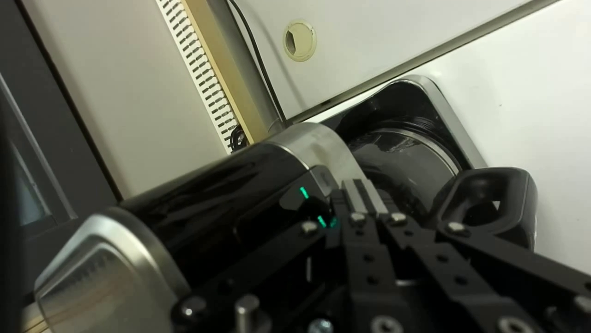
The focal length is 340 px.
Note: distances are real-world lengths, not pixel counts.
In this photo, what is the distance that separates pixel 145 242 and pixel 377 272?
7.5 cm

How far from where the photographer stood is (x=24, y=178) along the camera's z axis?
0.40 m

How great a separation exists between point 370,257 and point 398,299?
0.02 meters

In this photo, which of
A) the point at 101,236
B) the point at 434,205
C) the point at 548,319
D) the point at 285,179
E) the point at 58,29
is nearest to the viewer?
the point at 548,319

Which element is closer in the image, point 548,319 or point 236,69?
point 548,319

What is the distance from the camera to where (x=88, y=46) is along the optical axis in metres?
0.49

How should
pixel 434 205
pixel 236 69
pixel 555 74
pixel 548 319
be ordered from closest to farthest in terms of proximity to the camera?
pixel 548 319 → pixel 434 205 → pixel 555 74 → pixel 236 69

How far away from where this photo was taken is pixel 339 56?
587 millimetres

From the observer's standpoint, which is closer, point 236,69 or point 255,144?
point 255,144

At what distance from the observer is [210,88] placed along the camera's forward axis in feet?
1.98

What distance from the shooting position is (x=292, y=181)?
16.1cm

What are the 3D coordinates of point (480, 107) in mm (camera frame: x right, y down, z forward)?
(197, -63, 362)

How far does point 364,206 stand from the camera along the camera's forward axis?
0.464ft

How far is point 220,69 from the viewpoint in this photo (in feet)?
1.92

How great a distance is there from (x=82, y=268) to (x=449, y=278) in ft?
0.47

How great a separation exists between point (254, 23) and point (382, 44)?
26.8cm

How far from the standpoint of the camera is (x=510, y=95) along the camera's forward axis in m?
0.34

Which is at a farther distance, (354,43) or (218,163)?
(354,43)

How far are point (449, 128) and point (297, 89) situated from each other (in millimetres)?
367

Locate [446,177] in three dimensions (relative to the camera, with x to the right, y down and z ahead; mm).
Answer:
(137, 9, 307)

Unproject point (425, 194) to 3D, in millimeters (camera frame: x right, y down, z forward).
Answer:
(106, 22, 279)

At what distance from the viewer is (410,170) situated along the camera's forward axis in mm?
293

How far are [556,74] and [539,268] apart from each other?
304 millimetres
